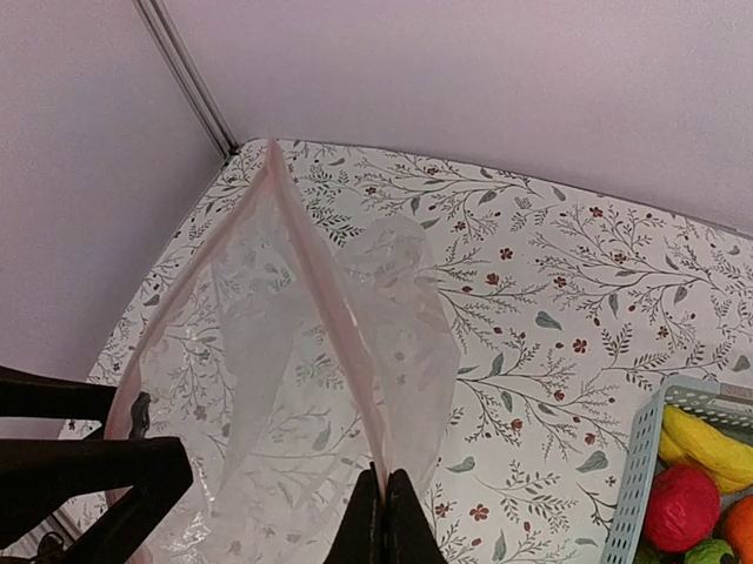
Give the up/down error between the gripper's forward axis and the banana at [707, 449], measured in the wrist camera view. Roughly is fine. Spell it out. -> down six inches
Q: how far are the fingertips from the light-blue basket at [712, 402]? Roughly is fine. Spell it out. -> fourteen inches
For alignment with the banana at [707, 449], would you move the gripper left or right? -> right
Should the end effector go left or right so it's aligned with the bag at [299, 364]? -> left
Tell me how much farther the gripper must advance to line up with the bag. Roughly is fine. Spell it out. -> twelve inches
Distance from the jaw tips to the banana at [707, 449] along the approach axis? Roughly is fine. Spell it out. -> four inches
